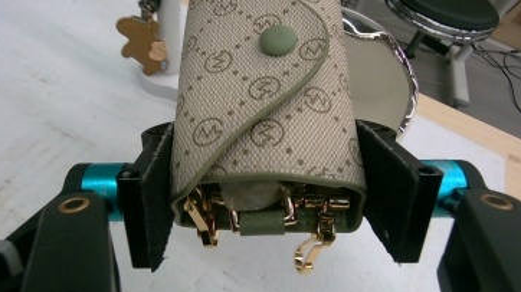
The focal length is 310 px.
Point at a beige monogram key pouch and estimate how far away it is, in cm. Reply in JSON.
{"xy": [266, 135], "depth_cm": 8.9}
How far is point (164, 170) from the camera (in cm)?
9.2
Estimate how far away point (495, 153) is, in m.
0.334
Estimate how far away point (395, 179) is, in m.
0.083
